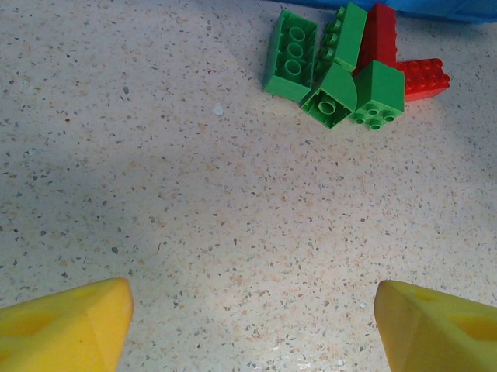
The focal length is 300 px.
To point right at the green sloped brick @ x=331, y=101, I need to shift 5.8 cm to the right and 2.7 cm up.
The forward offset of the green sloped brick @ x=331, y=101 from the gripper's fingertips along the gripper's pointing direction is 16.3 cm.
